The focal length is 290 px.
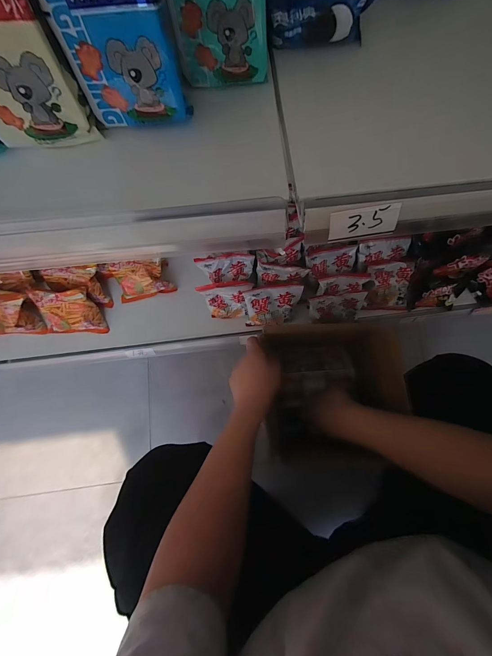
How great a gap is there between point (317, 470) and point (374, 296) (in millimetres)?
437

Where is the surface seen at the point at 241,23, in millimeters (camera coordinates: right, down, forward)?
(-2, -279, 243)

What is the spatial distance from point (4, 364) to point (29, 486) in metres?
0.321

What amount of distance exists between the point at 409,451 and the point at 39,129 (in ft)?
2.031

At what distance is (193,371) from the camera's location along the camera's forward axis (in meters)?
0.988

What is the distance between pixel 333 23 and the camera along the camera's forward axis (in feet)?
0.862

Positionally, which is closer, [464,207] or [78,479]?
[464,207]

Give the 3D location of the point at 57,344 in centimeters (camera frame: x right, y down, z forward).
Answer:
(-49.5, 3.2, 84.3)

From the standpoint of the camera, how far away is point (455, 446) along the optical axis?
0.426m

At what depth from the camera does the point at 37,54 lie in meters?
0.222

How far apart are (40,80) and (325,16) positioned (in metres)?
0.270

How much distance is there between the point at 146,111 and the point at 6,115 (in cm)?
11.5

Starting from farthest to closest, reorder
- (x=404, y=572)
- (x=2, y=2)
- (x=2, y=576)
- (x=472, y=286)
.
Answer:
1. (x=2, y=576)
2. (x=472, y=286)
3. (x=404, y=572)
4. (x=2, y=2)

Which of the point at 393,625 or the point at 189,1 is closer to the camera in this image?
the point at 189,1

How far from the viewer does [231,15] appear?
23.9cm

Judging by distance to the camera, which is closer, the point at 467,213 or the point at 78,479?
the point at 467,213

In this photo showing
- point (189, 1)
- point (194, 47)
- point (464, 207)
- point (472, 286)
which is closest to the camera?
point (189, 1)

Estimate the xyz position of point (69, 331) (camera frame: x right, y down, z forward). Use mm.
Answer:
(-418, -2, 754)

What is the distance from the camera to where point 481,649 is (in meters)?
0.218

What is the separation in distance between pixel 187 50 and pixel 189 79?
0.022m

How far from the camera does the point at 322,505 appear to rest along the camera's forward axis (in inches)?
27.40

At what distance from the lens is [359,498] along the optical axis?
2.174ft

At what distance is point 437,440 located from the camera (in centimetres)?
44.3
